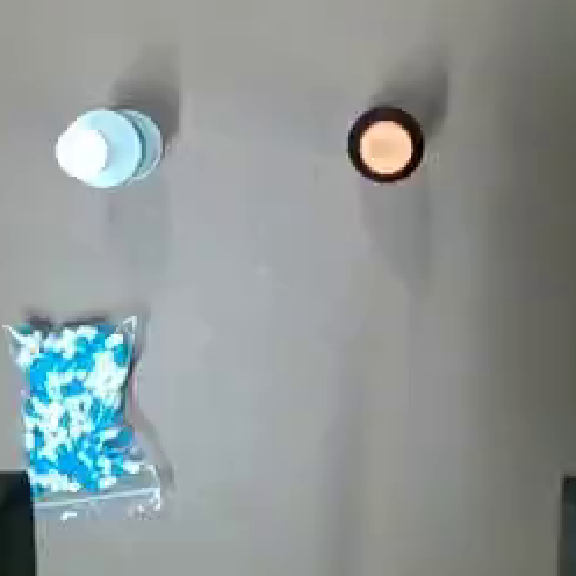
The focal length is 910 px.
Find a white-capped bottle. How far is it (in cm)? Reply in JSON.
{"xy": [108, 145], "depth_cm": 51.0}
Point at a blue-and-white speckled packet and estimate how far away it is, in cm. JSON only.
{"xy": [82, 407], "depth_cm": 60.6}
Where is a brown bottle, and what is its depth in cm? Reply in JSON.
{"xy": [384, 145], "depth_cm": 49.7}
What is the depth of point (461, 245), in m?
0.595
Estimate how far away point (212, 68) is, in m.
0.593
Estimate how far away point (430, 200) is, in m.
0.594
